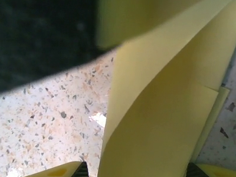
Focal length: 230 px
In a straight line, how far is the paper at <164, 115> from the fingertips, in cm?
The fingertips are 2.5 centimetres from the paper at <164, 115>.
